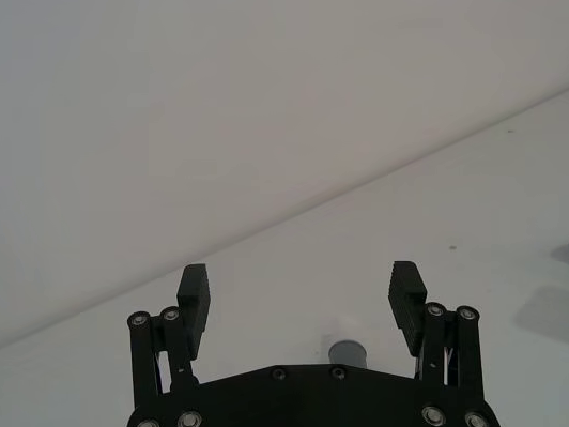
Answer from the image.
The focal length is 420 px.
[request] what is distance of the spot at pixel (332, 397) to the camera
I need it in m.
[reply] 0.104 meters.
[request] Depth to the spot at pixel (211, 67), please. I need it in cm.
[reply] 38.6 centimeters.
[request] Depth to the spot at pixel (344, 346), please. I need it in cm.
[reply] 29.6 centimeters.
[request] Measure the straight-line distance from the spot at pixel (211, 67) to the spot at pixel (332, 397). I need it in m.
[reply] 0.343 meters.
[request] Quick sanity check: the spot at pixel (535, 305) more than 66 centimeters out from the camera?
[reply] No.
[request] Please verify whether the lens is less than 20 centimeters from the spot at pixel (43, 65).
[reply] No.
